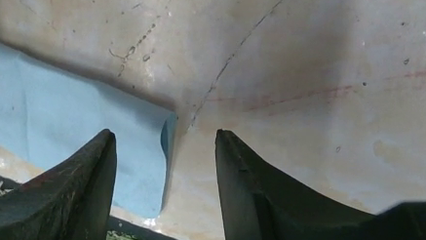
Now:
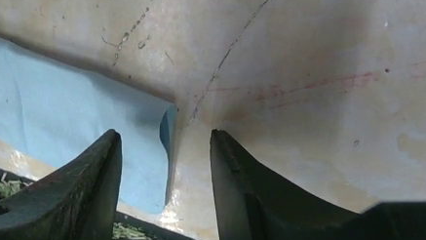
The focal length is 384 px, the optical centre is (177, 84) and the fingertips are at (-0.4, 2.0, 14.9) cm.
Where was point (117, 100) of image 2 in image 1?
[120, 108]
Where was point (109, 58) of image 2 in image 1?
[115, 69]
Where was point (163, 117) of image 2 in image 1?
[163, 125]
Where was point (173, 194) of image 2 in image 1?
[169, 199]
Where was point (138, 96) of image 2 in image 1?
[140, 105]
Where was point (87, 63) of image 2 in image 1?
[94, 74]
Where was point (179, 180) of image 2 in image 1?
[175, 186]
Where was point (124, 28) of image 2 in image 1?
[130, 42]
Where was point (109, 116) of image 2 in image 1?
[112, 123]
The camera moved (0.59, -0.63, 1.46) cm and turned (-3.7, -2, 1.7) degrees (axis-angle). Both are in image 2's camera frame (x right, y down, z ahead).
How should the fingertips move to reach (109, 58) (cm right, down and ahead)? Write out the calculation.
In image 1: (115, 69)
Lens distortion: small
With the camera's turn undone = (115, 69) rotated by (3.7, 2, -1.7) degrees = (128, 46)
Disparity in x = 128 - 109 = 19 px
Pixels from centre = 128 - 177 = -49 px
Depth = (focal length · move right - pixels from centre · move ahead) / disparity = (384 · 0.59 - (-49) · 1.46) / 19 = (226.56 - (-71.54)) / 19 = 298.1 / 19 = 15.7 cm
Right of the camera = (x - centre x) · depth / focal length = (109 - 177) · 15.7 / 384 = -2.8 cm
Down from the camera = (y - centre y) · depth / focal length = (58 - 84) · 15.7 / 384 = -1.1 cm
Offset = (right, down, depth) - fingertips = (-2.8, -1.1, 15.7) - (-0.4, 2.0, 14.9) = (-2.4, -3.1, 0.8) cm
Would the fingertips close on that exact spot? no
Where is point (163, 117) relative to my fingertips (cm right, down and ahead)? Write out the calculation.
In image 1: (163, 125)
Lens distortion: small
With the camera's turn undone = (163, 125) rotated by (3.7, 2, -1.7) degrees = (177, 100)
Disparity in y = 100 - 117 = -17 px
Pixels from centre = 100 - 84 = 16 px
Depth = (focal length · move down - pixels from centre · move ahead) / disparity = (384 · (-0.63) - 16 · 1.46) / (-17) = (-241.92 - 23.36) / (-17) = -265.28 / (-17) = 15.6 cm
Right of the camera = (x - centre x) · depth / focal length = (163 - 177) · 15.6 / 384 = -0.6 cm
Down from the camera = (y - centre y) · depth / focal length = (117 - 84) · 15.6 / 384 = 1.3 cm
Offset = (right, down, depth) - fingertips = (-0.6, 1.3, 15.6) - (-0.4, 2.0, 14.9) = (-0.2, -0.7, 0.7) cm
Would the fingertips close on that exact spot? maybe
